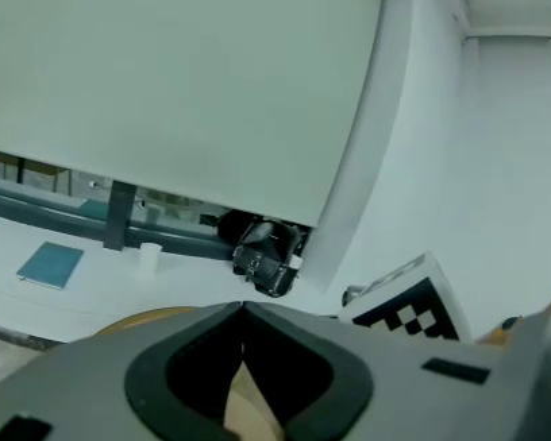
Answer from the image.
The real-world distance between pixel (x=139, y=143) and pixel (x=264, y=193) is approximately 49.3 cm.
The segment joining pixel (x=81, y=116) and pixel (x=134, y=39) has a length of 28.9 cm.
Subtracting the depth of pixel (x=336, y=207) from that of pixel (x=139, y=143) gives -48.9 cm.
